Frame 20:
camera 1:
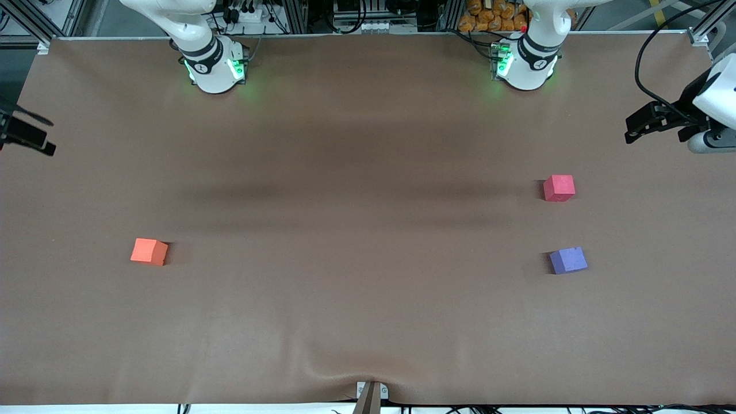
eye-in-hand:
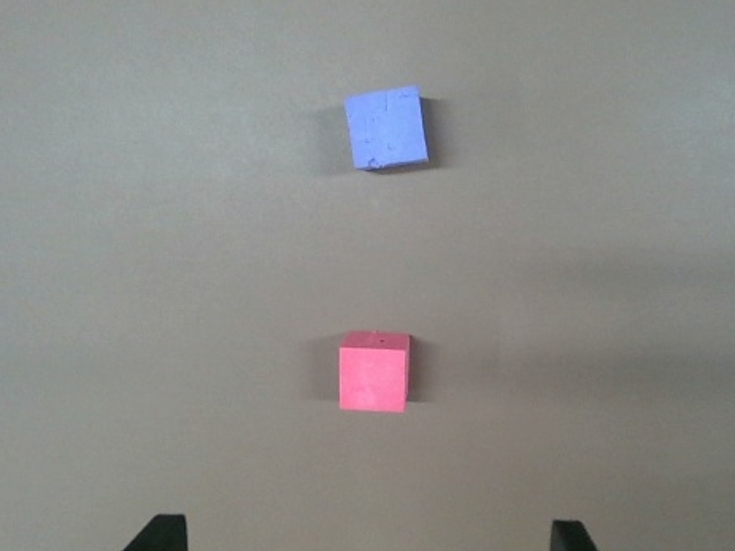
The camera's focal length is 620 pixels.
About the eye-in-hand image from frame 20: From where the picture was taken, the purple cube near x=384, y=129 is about 522mm away.
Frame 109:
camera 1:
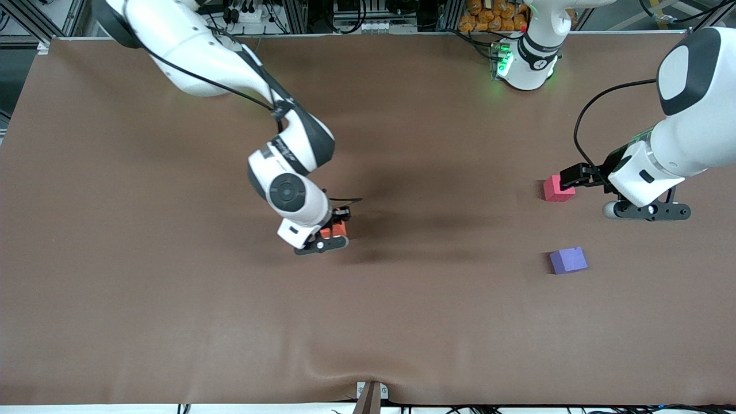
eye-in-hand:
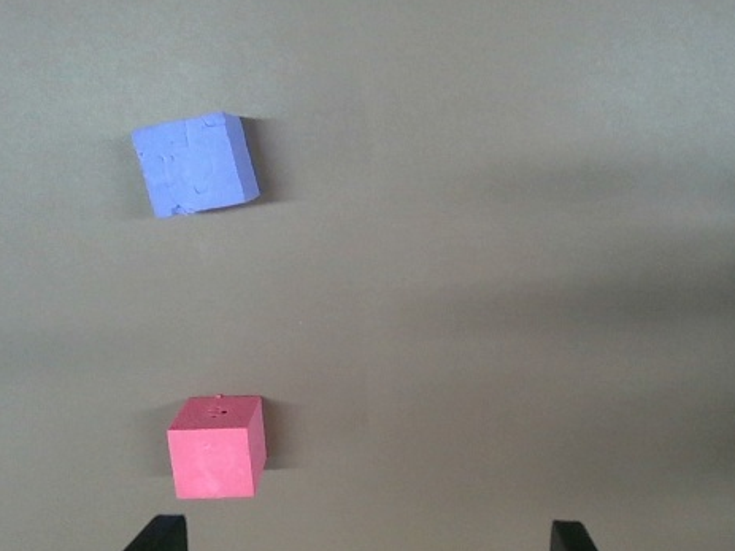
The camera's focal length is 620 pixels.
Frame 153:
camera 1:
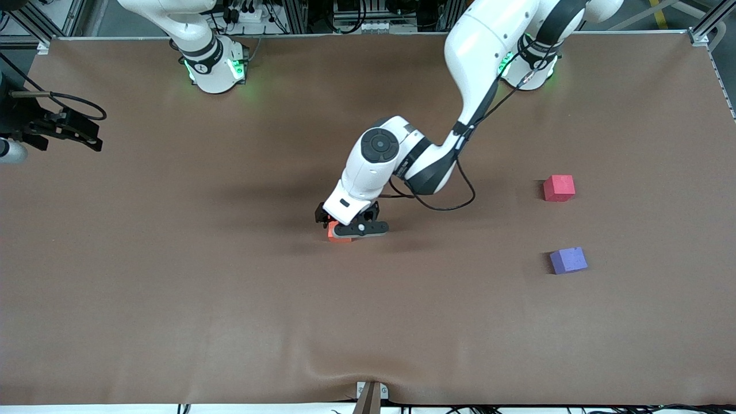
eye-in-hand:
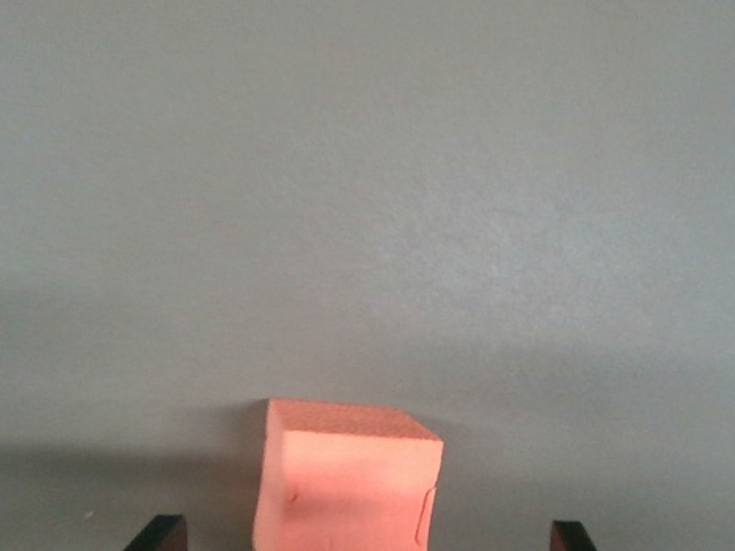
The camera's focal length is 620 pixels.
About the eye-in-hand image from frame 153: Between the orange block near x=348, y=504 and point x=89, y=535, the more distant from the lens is point x=89, y=535.
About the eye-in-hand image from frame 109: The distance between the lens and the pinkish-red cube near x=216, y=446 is 462mm.
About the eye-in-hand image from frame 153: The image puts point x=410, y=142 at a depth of 273mm.
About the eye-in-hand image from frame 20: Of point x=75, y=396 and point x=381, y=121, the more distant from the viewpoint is point x=75, y=396.
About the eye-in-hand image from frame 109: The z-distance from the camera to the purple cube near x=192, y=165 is 420mm.
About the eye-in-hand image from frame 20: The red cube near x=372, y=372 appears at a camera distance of 552mm.
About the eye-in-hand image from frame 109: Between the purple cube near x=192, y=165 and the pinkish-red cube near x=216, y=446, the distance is 205mm.
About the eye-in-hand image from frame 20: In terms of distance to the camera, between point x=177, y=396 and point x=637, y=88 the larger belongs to point x=177, y=396.
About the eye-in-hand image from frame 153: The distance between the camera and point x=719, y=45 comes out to 307mm.
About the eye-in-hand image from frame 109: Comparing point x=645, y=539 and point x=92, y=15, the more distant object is point x=645, y=539.
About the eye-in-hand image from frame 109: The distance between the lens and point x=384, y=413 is 520mm.
